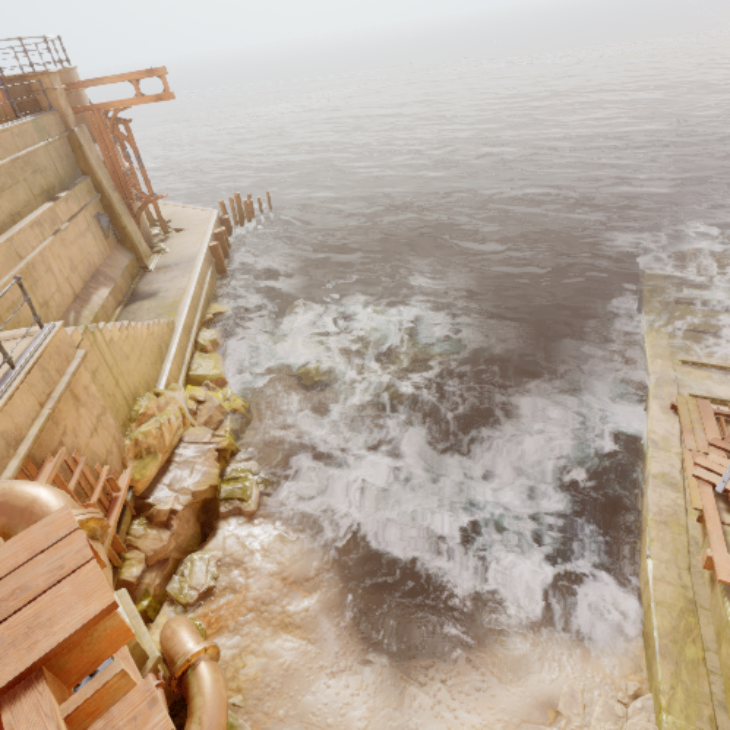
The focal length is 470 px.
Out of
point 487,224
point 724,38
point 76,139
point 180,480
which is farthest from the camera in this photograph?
point 724,38

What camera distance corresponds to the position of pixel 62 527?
193cm

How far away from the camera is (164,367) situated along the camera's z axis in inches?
487

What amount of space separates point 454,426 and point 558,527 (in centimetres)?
340

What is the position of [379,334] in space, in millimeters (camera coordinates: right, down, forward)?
(483, -1092, 15834)

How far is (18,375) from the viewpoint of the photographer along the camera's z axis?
21.7 ft

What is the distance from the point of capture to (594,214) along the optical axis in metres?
23.2

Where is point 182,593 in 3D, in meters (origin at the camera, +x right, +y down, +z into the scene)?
(-3.26, 4.02, 8.57)

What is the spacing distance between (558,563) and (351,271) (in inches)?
590

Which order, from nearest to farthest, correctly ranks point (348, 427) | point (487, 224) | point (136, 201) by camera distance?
point (348, 427)
point (136, 201)
point (487, 224)

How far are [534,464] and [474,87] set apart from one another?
68111 mm

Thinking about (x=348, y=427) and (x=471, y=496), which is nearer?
(x=471, y=496)

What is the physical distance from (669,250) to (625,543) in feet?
48.6

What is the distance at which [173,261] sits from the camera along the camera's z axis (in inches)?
726

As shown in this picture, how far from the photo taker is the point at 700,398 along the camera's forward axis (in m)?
11.0

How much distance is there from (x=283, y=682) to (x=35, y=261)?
11.4 metres

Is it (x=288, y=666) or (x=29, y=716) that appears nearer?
(x=29, y=716)

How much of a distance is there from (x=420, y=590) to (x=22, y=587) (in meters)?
8.51

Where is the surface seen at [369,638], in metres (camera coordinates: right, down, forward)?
(0.06, 4.66, 8.43)

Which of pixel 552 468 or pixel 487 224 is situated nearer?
pixel 552 468

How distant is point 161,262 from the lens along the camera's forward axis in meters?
18.5

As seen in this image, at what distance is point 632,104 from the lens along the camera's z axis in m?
42.4

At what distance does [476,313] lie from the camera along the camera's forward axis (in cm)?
1710
